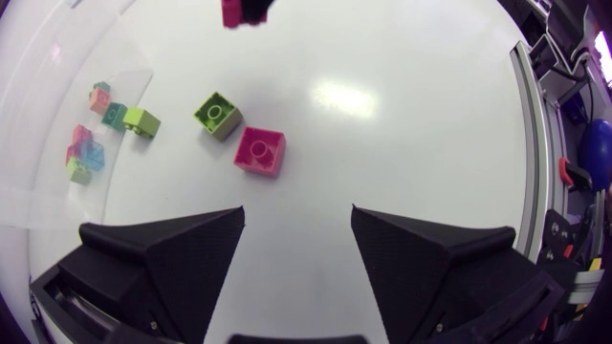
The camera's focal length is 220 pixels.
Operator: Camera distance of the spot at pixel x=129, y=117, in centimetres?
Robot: roughly 17.8 centimetres
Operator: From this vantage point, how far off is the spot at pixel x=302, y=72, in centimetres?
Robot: roughly 20.6 centimetres
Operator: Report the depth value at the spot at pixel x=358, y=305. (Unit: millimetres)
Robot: roughly 139 millimetres
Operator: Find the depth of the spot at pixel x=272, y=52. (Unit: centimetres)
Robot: roughly 21.9 centimetres
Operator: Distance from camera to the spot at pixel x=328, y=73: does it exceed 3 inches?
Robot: yes
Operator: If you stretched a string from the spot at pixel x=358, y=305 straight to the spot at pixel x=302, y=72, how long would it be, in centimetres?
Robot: roughly 21.9 centimetres
